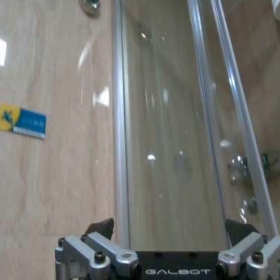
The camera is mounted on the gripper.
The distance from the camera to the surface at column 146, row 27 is 89 centimeters.
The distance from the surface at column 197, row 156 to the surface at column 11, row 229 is 49 centimeters.
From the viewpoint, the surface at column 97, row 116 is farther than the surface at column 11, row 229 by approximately 26 centimeters.
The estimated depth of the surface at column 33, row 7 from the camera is 85 centimeters.
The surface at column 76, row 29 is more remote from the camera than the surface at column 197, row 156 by 38 centimeters.
